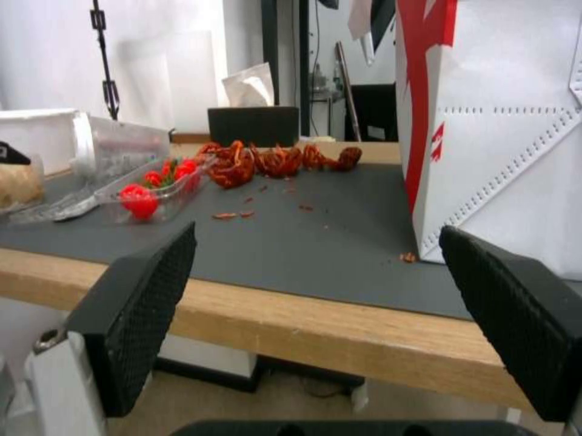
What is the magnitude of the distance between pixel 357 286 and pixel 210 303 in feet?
0.396

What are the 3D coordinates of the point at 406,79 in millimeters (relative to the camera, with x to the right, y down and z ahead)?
(131, -119, 332)

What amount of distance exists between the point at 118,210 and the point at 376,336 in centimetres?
32.4

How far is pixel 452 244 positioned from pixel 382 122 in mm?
2696

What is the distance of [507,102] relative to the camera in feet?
0.742

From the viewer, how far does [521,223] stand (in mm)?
243

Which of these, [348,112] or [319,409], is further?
[348,112]

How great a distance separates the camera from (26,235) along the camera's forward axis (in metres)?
0.346

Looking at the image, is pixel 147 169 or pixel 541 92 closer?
pixel 541 92

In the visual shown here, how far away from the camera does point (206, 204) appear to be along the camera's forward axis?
1.383 feet

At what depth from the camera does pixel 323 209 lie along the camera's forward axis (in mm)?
392

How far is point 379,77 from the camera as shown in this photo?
273.7 centimetres

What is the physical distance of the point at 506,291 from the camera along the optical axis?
3.32 inches

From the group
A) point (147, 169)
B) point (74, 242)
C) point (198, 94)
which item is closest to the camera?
point (74, 242)

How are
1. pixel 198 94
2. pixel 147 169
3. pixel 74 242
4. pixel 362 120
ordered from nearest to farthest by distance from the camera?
pixel 74 242, pixel 147 169, pixel 198 94, pixel 362 120

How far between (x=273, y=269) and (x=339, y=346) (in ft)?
0.295

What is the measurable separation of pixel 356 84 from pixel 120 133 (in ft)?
8.521

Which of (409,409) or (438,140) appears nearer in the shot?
(438,140)

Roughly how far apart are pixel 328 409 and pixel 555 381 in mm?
1154

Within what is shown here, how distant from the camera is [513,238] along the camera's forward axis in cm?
24.7

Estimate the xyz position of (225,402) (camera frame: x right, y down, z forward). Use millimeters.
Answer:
(-253, 537, 1137)

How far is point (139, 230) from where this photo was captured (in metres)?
0.352

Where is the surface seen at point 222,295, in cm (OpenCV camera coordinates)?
(-5.7, 4.7, 24.3)
